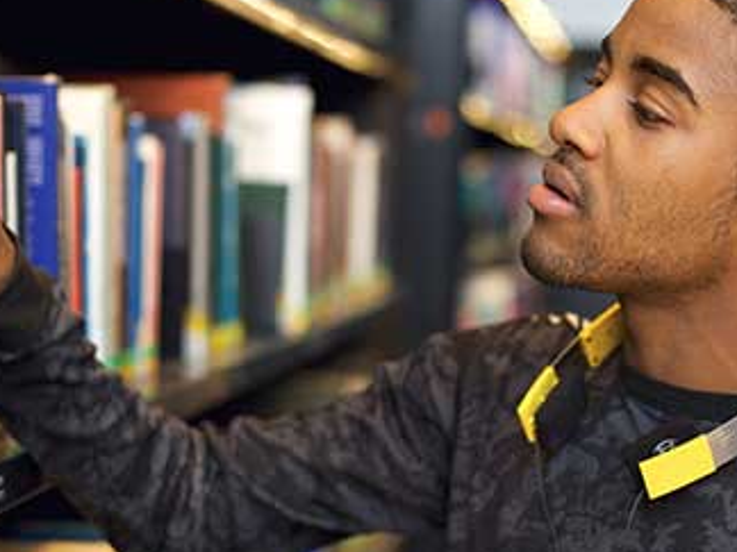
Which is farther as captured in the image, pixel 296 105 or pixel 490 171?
pixel 490 171

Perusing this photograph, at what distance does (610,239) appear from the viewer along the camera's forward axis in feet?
4.38

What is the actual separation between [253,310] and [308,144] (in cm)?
29

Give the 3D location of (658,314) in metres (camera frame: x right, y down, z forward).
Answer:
(0.25, 0.03, 1.40)

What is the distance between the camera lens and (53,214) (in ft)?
4.56

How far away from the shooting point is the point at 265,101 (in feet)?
7.20

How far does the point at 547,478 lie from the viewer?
1.40 metres

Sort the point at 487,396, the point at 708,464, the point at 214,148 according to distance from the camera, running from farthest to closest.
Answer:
the point at 214,148, the point at 487,396, the point at 708,464

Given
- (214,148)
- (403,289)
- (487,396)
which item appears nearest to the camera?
(487,396)

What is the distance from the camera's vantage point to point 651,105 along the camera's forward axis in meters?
1.33

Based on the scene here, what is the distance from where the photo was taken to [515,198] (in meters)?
5.77

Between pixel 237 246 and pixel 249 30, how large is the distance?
1.40 ft

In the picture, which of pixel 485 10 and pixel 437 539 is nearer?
pixel 437 539

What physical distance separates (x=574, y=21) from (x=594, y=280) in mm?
8560

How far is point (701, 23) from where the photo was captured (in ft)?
4.36

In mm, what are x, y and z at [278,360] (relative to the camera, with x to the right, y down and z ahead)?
(-112, 105, 2050)

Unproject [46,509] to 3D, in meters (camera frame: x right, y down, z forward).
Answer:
(-0.33, 0.24, 1.71)

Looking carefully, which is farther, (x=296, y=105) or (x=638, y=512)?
(x=296, y=105)

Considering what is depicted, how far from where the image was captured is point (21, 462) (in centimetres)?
131

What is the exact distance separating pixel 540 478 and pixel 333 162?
47.9 inches

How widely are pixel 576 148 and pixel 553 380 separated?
0.70 feet

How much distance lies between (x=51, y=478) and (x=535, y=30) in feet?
15.6

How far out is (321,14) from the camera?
7.21 ft
